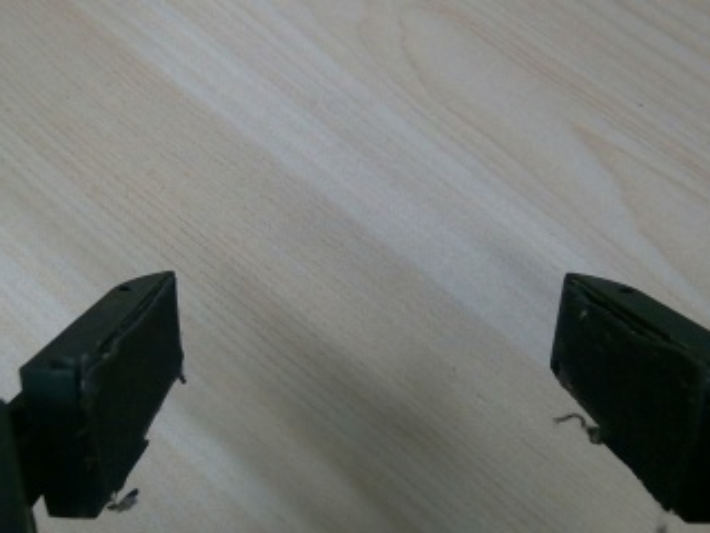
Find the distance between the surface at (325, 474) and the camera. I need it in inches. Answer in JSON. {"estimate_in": 5.0}
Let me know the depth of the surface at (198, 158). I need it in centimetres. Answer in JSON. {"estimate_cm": 14.4}
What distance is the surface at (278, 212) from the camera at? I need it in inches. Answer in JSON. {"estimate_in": 5.6}
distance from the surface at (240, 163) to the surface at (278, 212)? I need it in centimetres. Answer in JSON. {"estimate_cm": 2.0}
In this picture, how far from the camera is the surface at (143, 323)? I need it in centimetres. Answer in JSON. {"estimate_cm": 7.6}
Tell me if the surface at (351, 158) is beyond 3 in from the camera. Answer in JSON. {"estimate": true}
